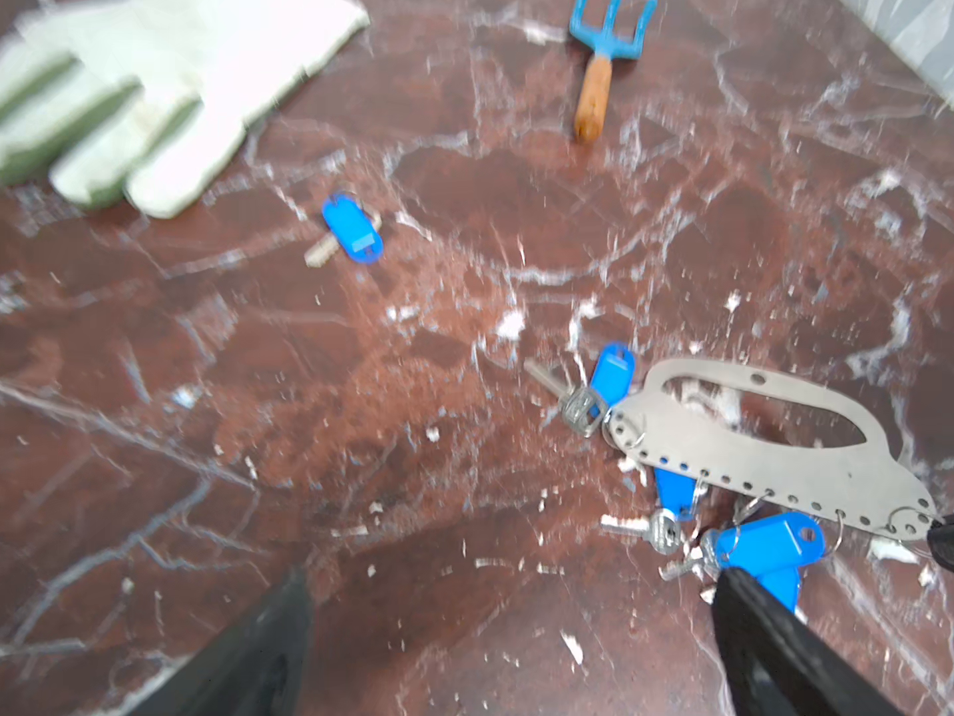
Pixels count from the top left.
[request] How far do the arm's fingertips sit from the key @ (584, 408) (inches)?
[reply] I'd put it at 6.6 inches.
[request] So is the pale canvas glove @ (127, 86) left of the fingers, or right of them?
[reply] That's left.
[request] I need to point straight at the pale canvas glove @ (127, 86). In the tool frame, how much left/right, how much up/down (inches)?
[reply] Move 9.5 inches to the left and 3.7 inches up.
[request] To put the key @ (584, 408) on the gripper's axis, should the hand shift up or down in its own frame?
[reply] To aim directly at the key @ (584, 408), the end effector must shift, in its own frame, down.
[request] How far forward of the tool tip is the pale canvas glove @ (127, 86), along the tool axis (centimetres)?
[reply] 25.6 centimetres ahead.
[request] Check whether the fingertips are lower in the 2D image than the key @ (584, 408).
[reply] Yes.
